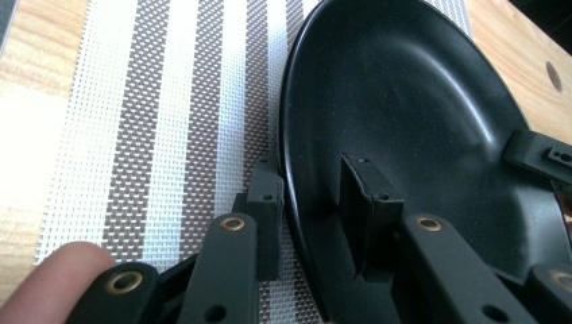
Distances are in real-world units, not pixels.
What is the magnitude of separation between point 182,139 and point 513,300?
0.102 m

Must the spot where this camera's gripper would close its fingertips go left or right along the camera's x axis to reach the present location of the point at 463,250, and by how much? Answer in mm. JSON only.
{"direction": "right", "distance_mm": 27}

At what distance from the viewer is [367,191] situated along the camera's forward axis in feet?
0.258

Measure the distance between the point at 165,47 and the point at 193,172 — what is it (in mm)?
50

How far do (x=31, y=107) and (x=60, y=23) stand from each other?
31mm

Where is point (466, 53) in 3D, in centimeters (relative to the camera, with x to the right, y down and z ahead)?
(12.6, -7.6, 20.3)

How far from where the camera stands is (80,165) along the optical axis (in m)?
0.089

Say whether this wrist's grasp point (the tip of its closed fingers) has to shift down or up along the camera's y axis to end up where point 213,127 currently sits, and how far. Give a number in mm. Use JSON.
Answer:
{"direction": "up", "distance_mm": 21}

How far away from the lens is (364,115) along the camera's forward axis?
16.2 centimetres

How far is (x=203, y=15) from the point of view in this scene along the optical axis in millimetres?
127

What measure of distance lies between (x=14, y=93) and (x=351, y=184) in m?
0.103

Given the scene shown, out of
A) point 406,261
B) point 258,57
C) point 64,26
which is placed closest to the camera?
point 406,261

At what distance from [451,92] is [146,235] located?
0.689 feet

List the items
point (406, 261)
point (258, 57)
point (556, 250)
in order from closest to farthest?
point (406, 261) → point (258, 57) → point (556, 250)

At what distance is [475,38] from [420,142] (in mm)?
186

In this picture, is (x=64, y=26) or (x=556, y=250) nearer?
(x=64, y=26)

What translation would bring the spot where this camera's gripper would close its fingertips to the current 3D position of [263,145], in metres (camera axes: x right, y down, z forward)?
(-0.019, -0.015, 0.014)

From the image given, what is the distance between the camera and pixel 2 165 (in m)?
0.080

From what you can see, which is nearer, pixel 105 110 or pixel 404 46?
pixel 105 110

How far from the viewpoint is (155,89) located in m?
0.108

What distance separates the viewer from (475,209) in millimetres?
183

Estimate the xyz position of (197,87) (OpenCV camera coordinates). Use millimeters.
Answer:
(-35, -30, 117)

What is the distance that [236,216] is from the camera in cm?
7.2

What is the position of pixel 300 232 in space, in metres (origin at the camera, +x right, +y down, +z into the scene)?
(0.004, 0.019, 0.080)

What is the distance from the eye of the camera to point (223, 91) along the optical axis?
12.3 cm

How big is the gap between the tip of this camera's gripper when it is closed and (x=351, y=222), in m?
0.028

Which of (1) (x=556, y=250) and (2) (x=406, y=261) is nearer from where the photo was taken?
(2) (x=406, y=261)
